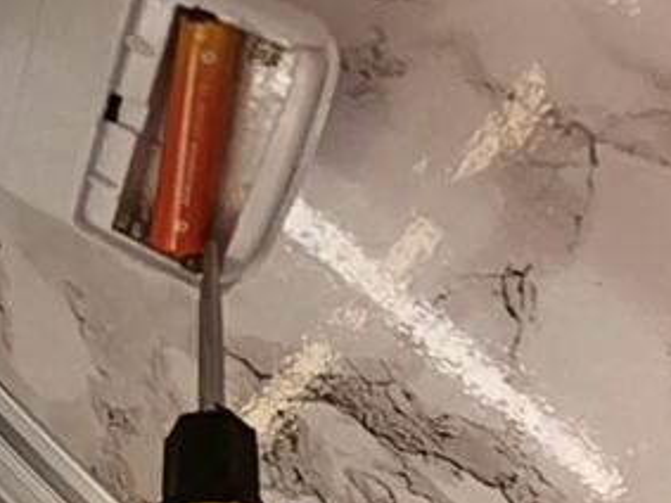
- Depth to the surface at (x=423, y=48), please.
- 17.7 cm.
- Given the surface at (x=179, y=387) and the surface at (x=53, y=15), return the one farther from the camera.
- The surface at (x=179, y=387).
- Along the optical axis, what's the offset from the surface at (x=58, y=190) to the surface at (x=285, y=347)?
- 6.2 cm.
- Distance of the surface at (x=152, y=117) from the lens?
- 13.7 cm.
